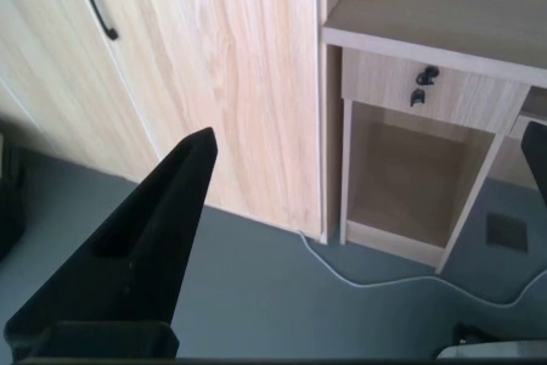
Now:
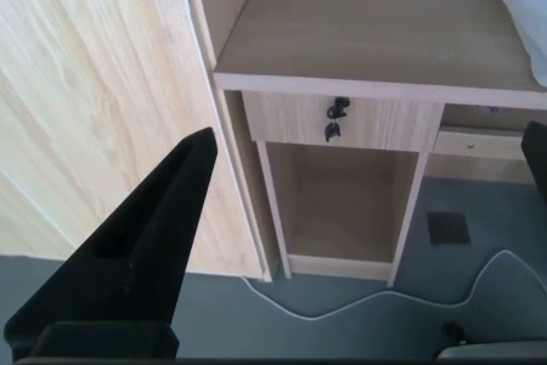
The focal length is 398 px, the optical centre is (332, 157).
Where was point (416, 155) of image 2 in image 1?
[491, 137]
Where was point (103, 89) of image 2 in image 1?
[227, 30]
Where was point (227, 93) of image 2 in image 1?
[330, 47]
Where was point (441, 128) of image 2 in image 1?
[522, 112]
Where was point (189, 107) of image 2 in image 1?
[294, 57]
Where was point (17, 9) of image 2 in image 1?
out of view
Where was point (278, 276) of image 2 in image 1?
[334, 240]
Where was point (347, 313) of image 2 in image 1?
[392, 288]
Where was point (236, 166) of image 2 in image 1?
[321, 119]
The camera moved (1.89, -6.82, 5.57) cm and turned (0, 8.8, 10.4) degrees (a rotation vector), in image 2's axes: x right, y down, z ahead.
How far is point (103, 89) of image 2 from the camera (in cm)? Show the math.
Same point in image 1: (227, 30)
Lens distortion: small
Corrected for the turn = (227, 30) rotated by (0, -8.8, -10.4) degrees = (136, 50)
Parallax in y = 50 − 89 = -39 px
Pixels from centre = 50 − 157 = -107 px
Depth = (focal length × move down − pixels from centre × move ahead) / parallax = (398 × (-6.82) − (-107) × 5.57) / (-39) = (-2714.36 − (-595.99)) / (-39) = -2118.37 / (-39) = 54.3 cm
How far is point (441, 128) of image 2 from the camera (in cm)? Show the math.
Same point in image 1: (522, 112)
Lens distortion: small
Corrected for the turn = (522, 112) rotated by (0, -8.8, -10.4) degrees = (442, 88)
Parallax in y = 88 − 128 = -40 px
Pixels from centre = 88 − 157 = -69 px
Depth = (focal length × move down − pixels from centre × move ahead) / parallax = (398 × (-6.82) − (-69) × 5.57) / (-40) = (-2714.36 − (-384.33)) / (-40) = -2330.03 / (-40) = 58.3 cm
